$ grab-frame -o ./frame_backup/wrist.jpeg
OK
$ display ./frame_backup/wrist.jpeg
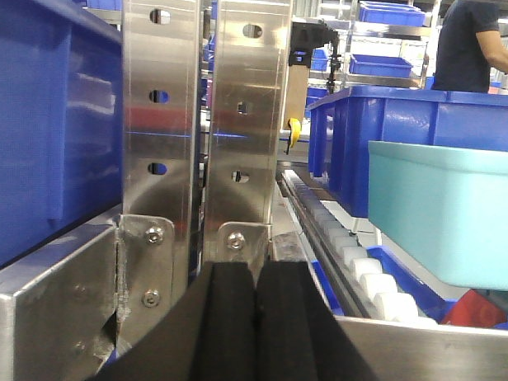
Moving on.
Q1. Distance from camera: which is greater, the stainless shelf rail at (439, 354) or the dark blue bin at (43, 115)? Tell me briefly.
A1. the dark blue bin

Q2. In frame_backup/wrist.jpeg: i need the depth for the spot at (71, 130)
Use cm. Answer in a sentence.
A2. It's 27.8 centimetres away.

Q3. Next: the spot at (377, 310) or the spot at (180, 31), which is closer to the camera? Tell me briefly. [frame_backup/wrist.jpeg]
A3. The spot at (180, 31), I think.

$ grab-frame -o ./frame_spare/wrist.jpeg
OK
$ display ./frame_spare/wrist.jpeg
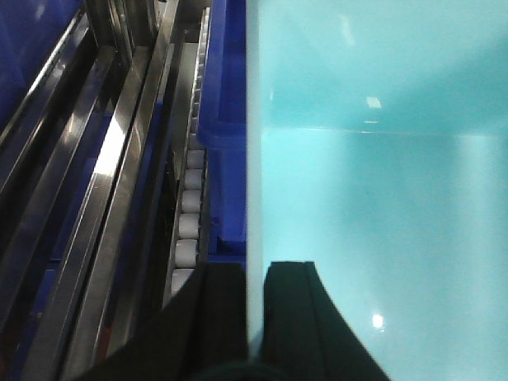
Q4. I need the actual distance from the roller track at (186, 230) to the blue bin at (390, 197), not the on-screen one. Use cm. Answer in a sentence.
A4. I get 32.1 centimetres.

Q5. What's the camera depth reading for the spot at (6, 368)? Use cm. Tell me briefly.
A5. Maybe 34.9 centimetres.

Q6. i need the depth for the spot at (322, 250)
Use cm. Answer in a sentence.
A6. It's 22.8 centimetres away.

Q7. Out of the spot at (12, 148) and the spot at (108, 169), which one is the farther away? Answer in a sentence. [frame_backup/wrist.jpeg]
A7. The spot at (108, 169) lies farther out.

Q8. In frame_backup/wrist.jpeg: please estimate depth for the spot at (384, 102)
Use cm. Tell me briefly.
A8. Close to 52.1 centimetres.

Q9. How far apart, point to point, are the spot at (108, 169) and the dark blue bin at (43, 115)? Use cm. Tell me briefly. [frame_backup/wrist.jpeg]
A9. Around 10.6 centimetres.

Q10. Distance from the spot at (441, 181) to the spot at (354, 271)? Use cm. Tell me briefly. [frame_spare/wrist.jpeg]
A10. Approximately 7.0 centimetres.

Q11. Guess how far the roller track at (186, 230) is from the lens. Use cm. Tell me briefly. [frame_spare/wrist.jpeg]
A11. 50.1 centimetres from the camera.

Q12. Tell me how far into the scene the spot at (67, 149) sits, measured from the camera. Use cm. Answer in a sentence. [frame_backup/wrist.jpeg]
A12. The spot at (67, 149) sits about 27.8 centimetres away.

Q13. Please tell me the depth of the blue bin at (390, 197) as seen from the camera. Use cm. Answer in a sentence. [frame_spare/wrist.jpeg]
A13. It's roughly 22.4 centimetres from the lens.

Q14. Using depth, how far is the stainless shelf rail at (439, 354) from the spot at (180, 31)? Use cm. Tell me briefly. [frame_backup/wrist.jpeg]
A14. Roughly 23.7 centimetres in a straight line.

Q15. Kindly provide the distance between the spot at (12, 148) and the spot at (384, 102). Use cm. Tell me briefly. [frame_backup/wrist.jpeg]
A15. Straight line: 42.7 centimetres.

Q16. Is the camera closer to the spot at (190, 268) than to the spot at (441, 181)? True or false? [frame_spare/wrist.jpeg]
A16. False

